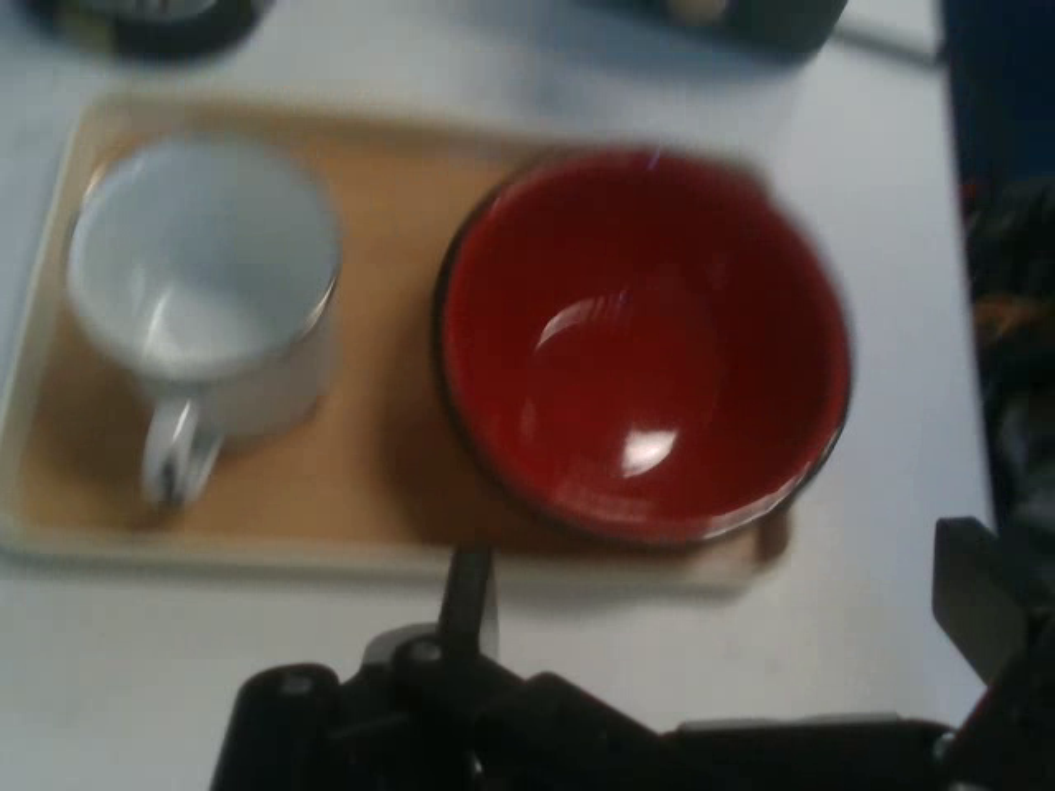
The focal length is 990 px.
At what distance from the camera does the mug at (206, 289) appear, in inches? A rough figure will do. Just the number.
14
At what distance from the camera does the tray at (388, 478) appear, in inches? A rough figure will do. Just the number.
15
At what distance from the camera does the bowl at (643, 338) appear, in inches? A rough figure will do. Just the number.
16
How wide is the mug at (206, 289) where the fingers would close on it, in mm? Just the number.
79
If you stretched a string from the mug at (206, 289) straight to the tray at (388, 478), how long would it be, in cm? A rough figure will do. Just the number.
10
